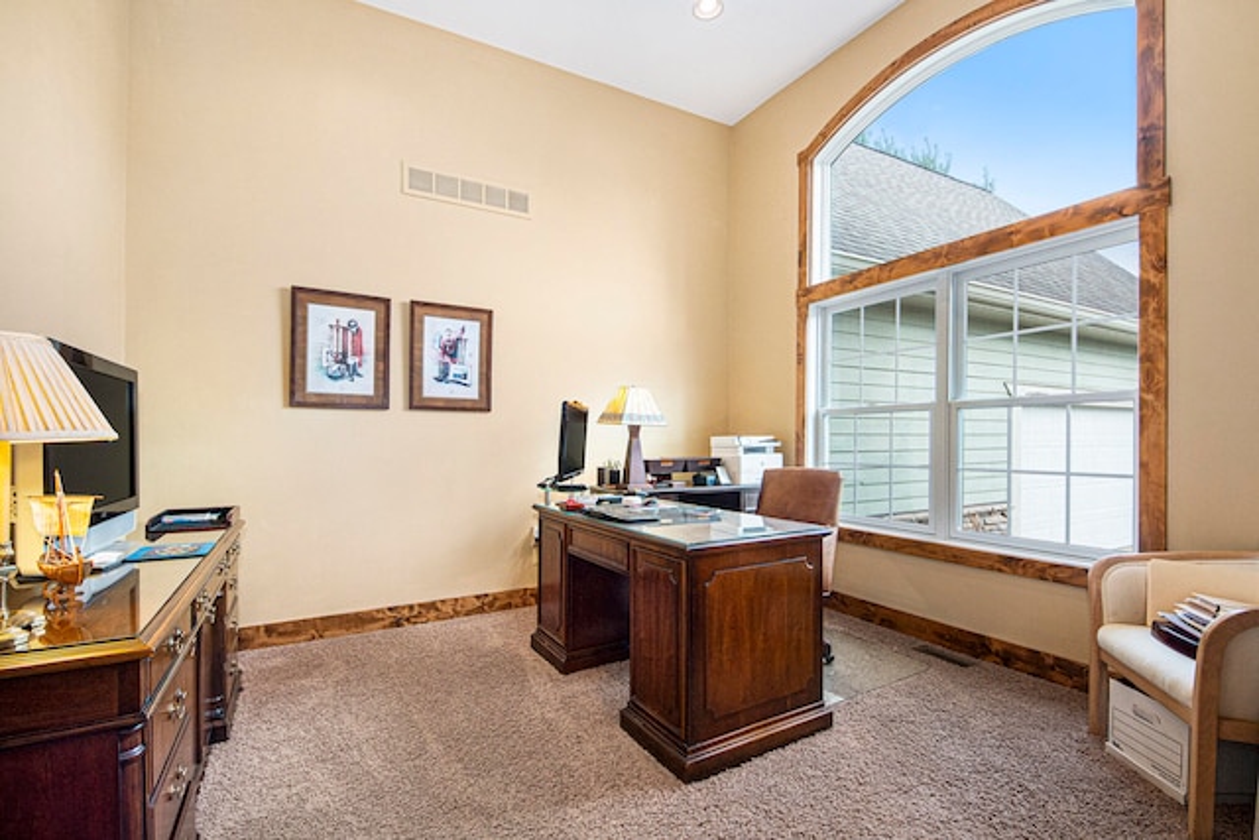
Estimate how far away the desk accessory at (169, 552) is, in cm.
184.2
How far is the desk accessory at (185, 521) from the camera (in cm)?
237.5
